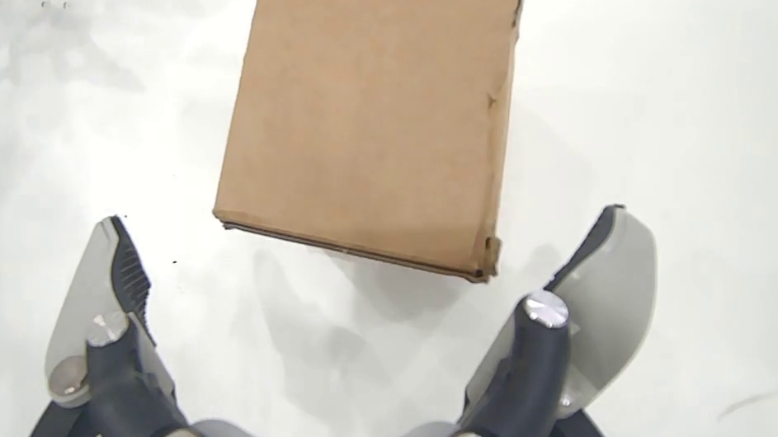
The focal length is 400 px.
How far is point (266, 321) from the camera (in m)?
0.20
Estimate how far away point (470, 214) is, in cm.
10.4
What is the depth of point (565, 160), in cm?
17.0
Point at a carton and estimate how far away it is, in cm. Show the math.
Pixel: (368, 120)
Edges: (234, 105), (506, 131)
Size in the image = √((506 − 234)² + (131 − 105)²) = 273 px
Actual size ≈ 8.4 cm
Distance from the camera = focal length × actual size ÷ size in the image = 400 × 8.4 ÷ 273 = 12.3 cm
